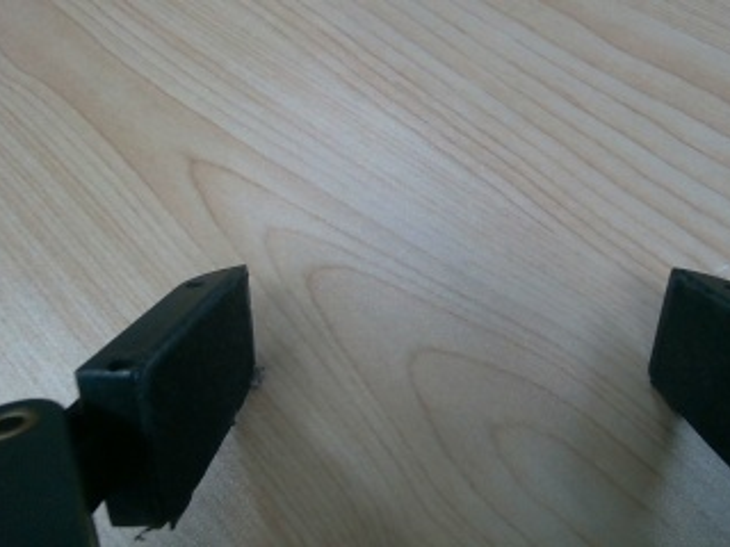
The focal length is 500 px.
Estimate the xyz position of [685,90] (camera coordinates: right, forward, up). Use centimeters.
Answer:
(9.0, 13.2, 5.2)

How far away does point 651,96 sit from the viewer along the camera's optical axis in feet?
0.43

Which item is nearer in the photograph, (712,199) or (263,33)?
(712,199)

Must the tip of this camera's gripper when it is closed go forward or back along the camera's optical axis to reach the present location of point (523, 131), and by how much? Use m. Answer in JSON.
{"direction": "forward", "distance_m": 0.018}

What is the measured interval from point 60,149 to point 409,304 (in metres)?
0.10

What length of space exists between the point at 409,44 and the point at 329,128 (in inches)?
1.58

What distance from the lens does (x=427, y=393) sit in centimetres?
10.0

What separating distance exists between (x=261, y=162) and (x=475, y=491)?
0.09 m

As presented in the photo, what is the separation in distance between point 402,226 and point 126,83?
94 mm

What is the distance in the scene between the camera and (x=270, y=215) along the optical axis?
123mm

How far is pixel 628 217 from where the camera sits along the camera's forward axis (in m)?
0.12

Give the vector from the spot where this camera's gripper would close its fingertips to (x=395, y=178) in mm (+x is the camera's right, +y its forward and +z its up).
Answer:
(-10, 14, 30)

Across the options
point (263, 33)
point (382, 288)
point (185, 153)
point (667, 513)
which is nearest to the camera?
point (667, 513)

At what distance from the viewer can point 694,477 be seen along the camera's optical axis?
0.289 feet

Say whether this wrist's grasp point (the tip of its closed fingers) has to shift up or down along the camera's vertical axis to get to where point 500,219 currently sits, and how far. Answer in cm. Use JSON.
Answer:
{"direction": "up", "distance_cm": 1.9}

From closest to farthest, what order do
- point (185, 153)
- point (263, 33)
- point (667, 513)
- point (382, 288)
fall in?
point (667, 513) < point (382, 288) < point (185, 153) < point (263, 33)

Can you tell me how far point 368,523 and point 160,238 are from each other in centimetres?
8.0

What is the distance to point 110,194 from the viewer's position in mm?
129

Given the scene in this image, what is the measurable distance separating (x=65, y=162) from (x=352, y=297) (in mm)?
86

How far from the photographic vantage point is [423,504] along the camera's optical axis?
9.0 cm

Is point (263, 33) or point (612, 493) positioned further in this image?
point (263, 33)

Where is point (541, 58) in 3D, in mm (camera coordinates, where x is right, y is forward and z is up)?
(52, 142, 64)

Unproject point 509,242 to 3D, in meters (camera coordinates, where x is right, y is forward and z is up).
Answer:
(0.034, 0.114, 0.007)

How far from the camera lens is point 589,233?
0.11 meters

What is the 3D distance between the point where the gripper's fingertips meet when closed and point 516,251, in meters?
0.02

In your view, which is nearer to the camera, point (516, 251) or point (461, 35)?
point (516, 251)

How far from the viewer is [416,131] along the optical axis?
132mm
